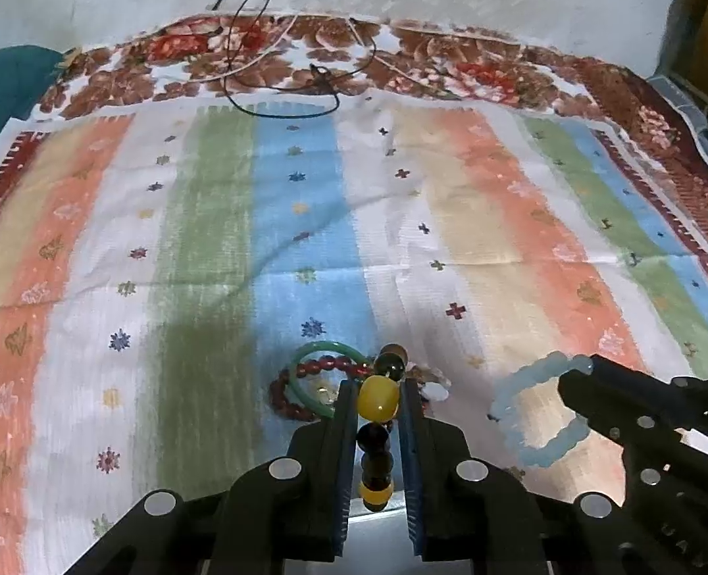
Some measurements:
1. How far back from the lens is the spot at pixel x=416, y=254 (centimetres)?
Its depth is about 43.8 centimetres.
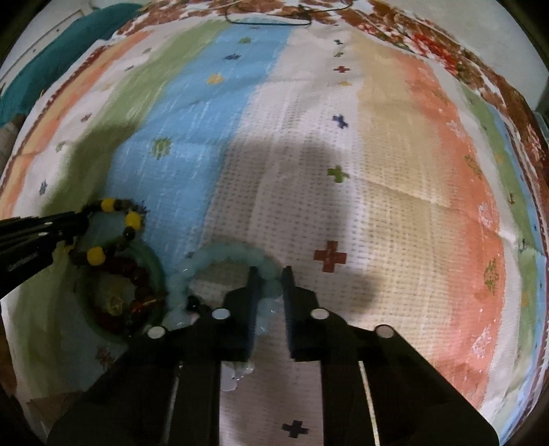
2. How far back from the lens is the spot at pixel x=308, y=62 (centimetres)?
Its depth is about 20.5 centimetres.
